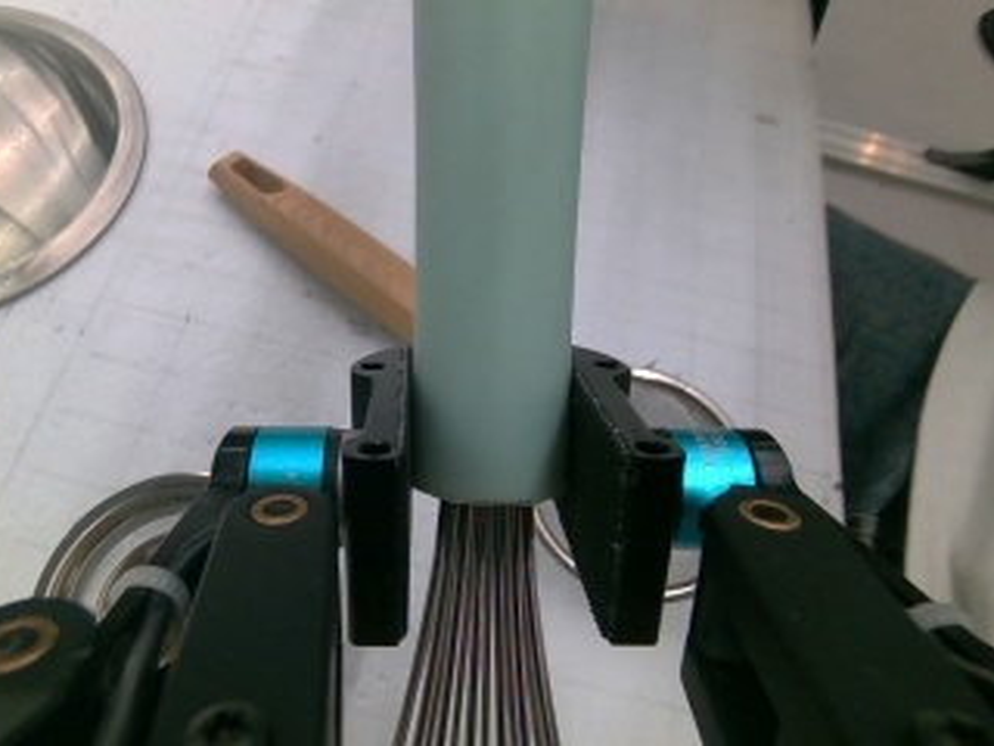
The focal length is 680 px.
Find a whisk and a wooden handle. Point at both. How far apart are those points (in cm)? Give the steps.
Whisk: pixel (479, 688), depth ≈ 8.7 cm
Wooden handle: pixel (371, 275), depth ≈ 21.3 cm
Difference in the image plane ≈ 7.5 cm
Depth difference = 21.3 - 8.7 = 12.6 cm
Straight-line distance = sqrt(difference in the image plane^2 + depth difference^2) = sqrt(7.5^2 + 12.6^2) = 14.7 cm
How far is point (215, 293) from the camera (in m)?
0.23
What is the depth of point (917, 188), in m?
1.22
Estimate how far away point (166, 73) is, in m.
0.27
